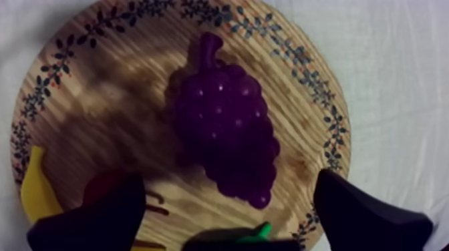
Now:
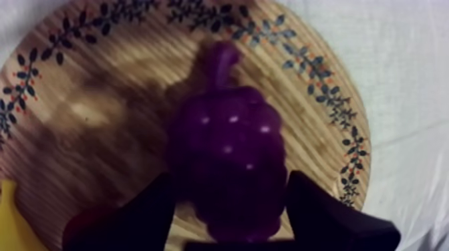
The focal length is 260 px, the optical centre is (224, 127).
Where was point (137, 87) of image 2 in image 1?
[155, 68]
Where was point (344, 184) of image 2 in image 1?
[327, 157]
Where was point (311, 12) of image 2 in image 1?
[295, 12]
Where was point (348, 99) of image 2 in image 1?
[327, 82]
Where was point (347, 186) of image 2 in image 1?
[331, 160]
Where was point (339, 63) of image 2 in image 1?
[318, 52]
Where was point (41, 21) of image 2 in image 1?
[79, 13]
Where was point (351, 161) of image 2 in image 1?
[333, 137]
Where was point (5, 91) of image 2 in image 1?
[42, 69]
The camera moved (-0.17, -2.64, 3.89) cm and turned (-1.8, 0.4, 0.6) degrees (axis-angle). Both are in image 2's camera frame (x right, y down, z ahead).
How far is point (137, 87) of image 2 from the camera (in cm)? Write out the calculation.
Match in image 1: (155, 68)
Lens distortion: small
Corrected for the turn = (155, 68) rotated by (1.8, -0.4, -0.6) degrees = (152, 60)
Parallax in y = 60 - 87 = -27 px
Pixels from centre = 60 - 127 = -67 px
Depth = (focal length * move down - pixels from centre * move ahead) / parallax = (260 * (-2.64) - (-67) * 3.89) / (-27) = (-686.4 - (-260.63)) / (-27) = -425.77 / (-27) = 15.8 cm
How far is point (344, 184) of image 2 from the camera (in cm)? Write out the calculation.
Match in image 1: (327, 157)
Lens distortion: too large to triangulate
Depth: about 19.5 cm
